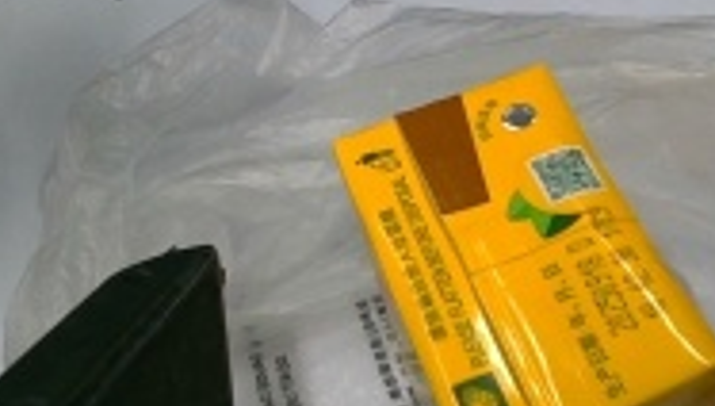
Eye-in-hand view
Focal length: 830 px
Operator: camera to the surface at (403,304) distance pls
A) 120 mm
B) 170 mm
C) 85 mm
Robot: A
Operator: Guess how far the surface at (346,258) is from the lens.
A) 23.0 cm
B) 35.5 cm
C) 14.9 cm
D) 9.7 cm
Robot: A
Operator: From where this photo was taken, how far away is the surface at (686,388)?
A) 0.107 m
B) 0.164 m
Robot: A
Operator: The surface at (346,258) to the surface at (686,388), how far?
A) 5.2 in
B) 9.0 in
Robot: A
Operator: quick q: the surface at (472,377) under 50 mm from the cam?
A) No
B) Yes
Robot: A
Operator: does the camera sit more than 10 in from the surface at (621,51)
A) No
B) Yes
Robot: A
